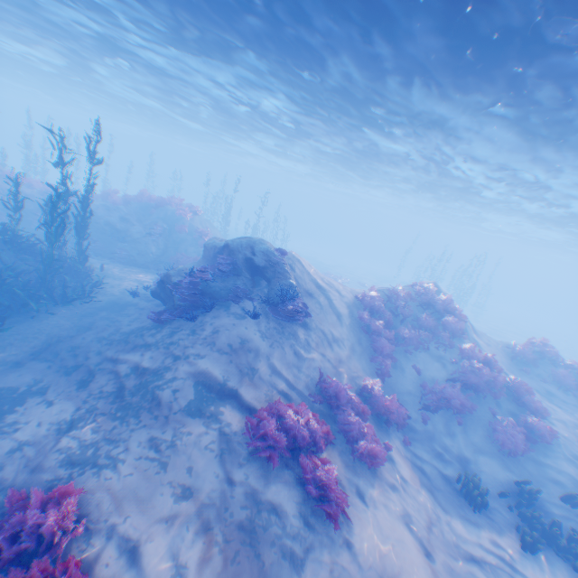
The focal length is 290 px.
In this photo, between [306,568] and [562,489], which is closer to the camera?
[306,568]

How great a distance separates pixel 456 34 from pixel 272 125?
18711 mm

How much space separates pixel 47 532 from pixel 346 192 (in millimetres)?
60901

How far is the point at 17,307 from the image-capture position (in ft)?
35.6

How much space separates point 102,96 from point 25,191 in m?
22.7

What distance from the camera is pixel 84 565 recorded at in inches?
196

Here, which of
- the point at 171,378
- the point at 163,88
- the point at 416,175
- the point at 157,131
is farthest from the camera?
the point at 157,131

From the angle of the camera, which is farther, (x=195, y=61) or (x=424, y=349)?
(x=195, y=61)

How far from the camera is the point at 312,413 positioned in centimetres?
869

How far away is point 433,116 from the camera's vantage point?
47.9 ft

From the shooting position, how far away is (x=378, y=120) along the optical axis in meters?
17.1

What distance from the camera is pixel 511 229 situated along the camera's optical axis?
42.5 metres

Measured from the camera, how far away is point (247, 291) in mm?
11703

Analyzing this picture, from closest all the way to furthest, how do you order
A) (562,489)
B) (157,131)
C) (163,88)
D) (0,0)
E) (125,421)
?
(125,421) → (562,489) → (0,0) → (163,88) → (157,131)

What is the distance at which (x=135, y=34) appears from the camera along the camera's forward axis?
50.8 feet

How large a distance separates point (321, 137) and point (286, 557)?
2618cm

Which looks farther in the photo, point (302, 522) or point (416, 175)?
point (416, 175)

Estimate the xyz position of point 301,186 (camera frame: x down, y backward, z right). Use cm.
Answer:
(-2667, -7519, 317)

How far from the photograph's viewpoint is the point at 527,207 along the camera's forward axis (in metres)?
26.7

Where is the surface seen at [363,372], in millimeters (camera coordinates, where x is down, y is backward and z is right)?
(3446, -11922, 3074)

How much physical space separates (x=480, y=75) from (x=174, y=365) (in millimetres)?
14447

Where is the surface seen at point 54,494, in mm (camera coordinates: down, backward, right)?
(4077, -5734, -4650)

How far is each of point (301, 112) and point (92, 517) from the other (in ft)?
72.9
